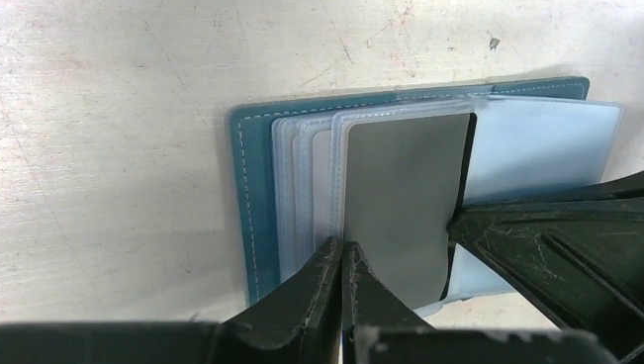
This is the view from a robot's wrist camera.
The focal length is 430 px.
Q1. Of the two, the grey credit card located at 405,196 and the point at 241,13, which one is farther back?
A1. grey credit card located at 405,196

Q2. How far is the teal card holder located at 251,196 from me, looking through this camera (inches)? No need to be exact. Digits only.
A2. 6

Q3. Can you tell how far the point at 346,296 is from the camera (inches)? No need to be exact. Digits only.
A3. 4

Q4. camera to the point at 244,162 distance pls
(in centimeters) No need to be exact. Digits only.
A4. 14

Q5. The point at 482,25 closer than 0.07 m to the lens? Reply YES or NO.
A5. NO

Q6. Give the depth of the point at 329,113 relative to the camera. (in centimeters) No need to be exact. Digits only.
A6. 14

